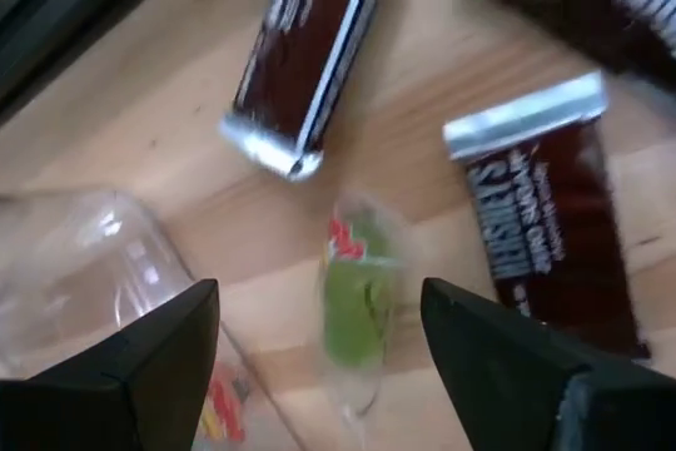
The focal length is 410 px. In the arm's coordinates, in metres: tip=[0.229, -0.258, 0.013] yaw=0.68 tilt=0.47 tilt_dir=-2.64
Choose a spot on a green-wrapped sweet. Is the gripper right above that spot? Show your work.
Green-wrapped sweet: at (362, 295)
Where the gripper would land: (348, 271)
Offset right in the image ≈ 0.005 m
Offset up in the image ≈ -0.007 m
Image right, in the arm's axes = (cos(yaw), sin(yaw)) = (cos(0.68), sin(0.68)) = (0.778, 0.629)
Image up, in the arm's axes = (-sin(yaw), cos(yaw)) = (-0.629, 0.778)
Move = offset right · image right + offset up · image up = 0.005 · (0.778, 0.629) + (-0.007) · (-0.629, 0.778) = (0.008, -0.002) m
Goal = tip + move = (0.229, -0.258) + (0.008, -0.002) = (0.237, -0.260) m
Distance to move = √(0.008² + (-0.002)²) = 0.008 m
Lined up (within 0.02 m)? 0.008 < 0.02, so yes
